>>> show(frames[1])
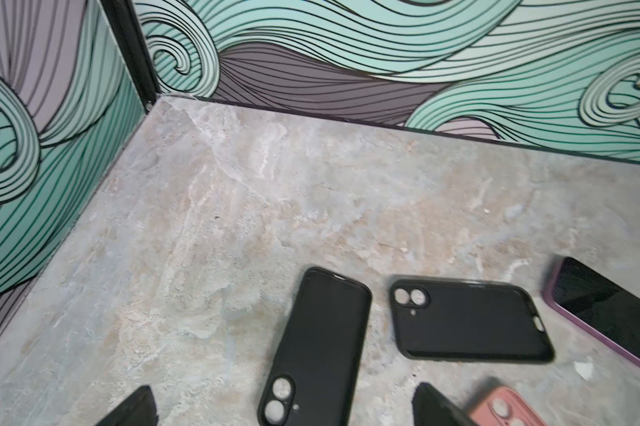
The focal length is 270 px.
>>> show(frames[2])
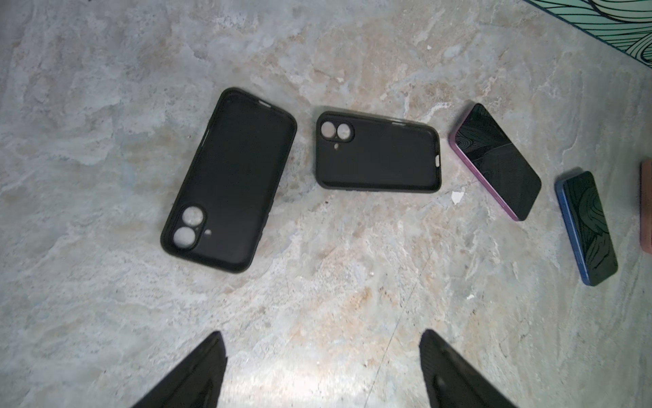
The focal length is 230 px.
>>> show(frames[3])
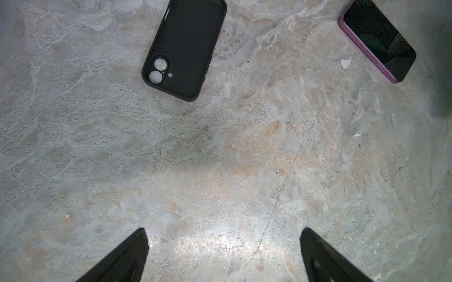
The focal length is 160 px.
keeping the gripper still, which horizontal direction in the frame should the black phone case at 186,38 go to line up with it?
right
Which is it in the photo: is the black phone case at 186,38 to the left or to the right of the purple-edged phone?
left
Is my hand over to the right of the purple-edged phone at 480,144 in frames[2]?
no
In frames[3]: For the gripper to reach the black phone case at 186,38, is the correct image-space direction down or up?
up
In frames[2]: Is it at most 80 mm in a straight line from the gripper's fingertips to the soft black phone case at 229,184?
no
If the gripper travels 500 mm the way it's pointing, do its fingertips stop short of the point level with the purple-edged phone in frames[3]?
no
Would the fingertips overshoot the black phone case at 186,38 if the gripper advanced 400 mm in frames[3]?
yes
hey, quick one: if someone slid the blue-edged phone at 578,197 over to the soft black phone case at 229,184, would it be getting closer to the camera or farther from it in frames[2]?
closer
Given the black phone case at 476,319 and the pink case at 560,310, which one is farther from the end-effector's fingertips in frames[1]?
pink case
